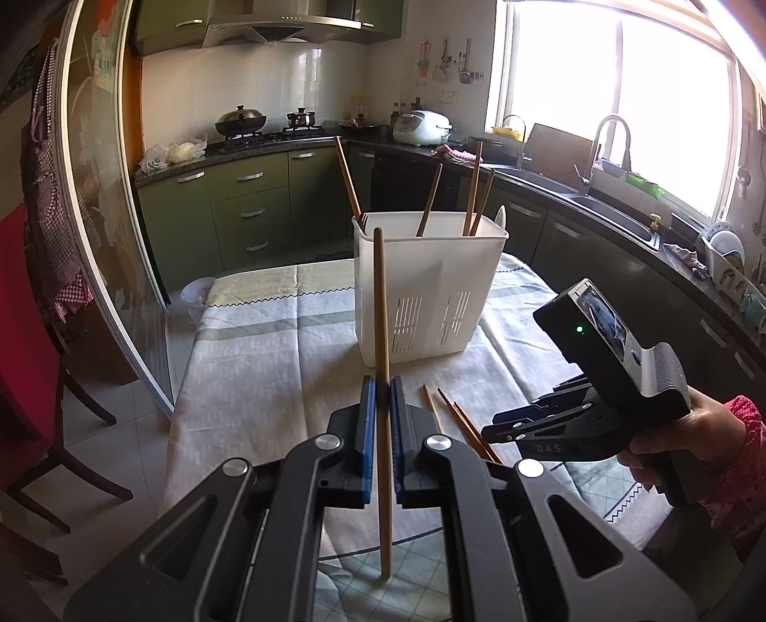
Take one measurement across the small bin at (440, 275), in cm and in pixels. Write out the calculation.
Physical size ~ 15.7 cm
Opposite edges: (430, 215), (433, 356)
Apparent size = sqrt((433 - 430)**2 + (356 - 215)**2) = 141 px
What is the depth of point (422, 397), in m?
0.30
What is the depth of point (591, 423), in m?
0.13
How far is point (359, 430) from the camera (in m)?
0.09
